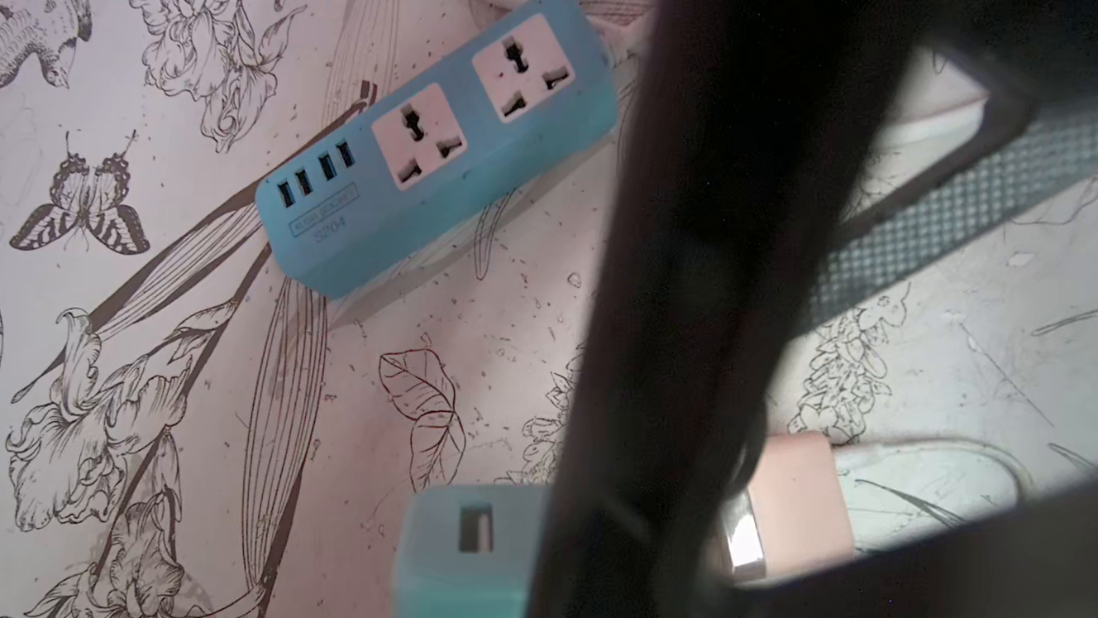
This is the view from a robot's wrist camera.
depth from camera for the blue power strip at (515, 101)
0.224 m
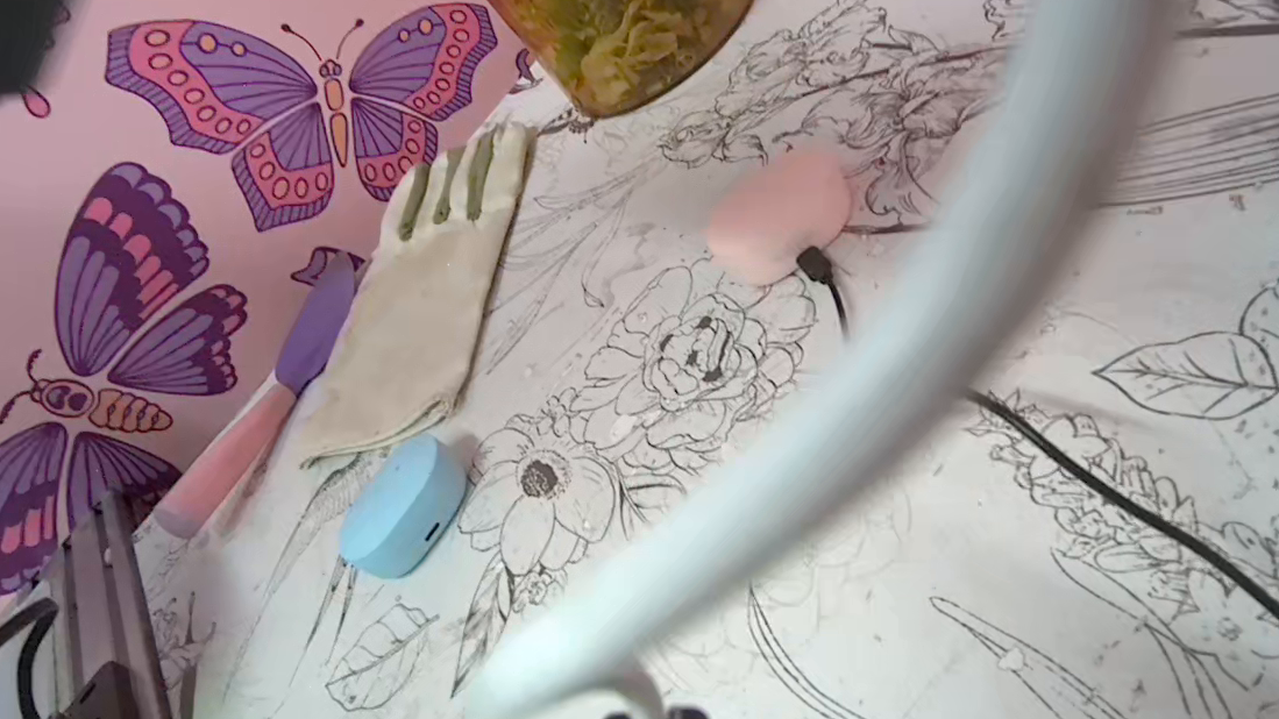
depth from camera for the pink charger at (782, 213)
0.305 m
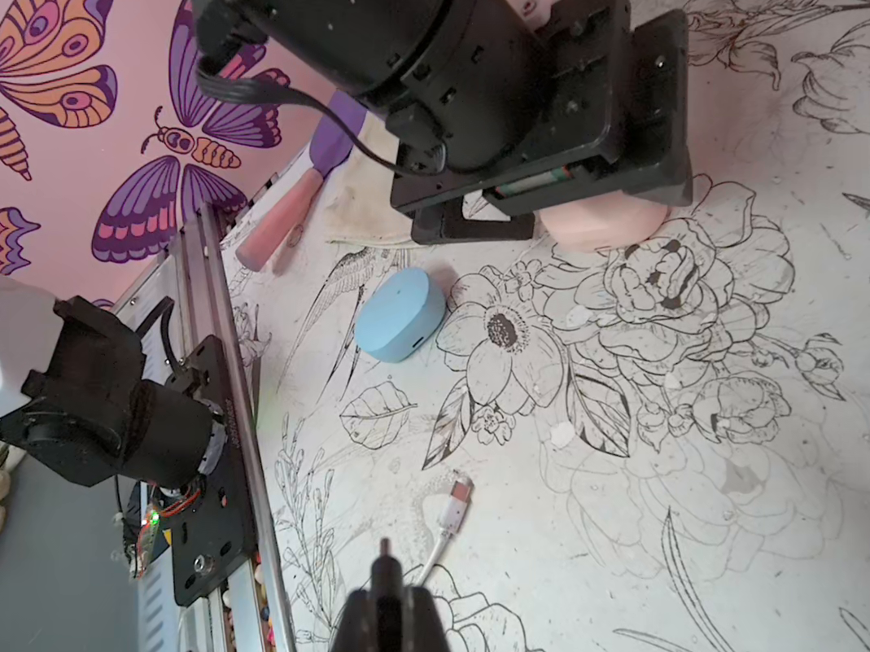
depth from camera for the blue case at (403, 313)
0.322 m
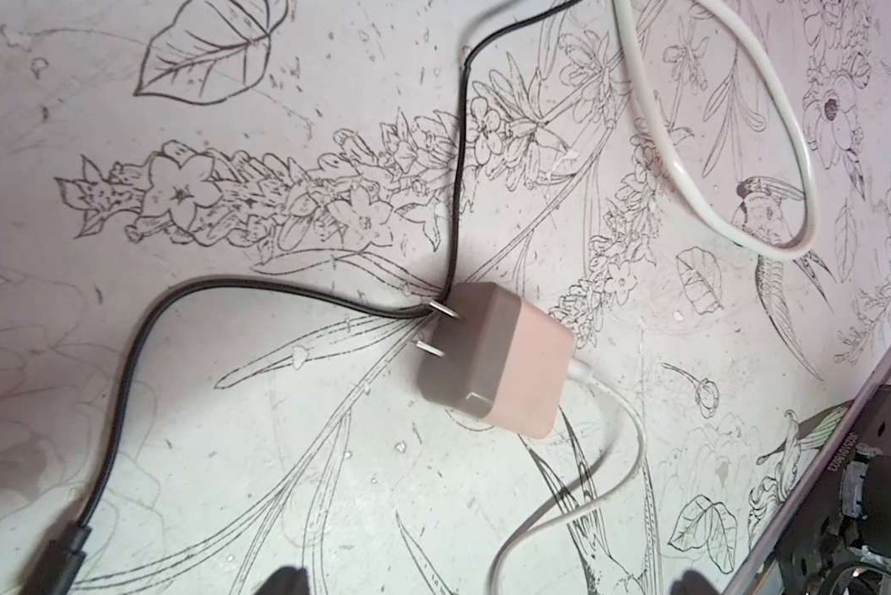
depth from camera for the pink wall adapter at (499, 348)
0.186 m
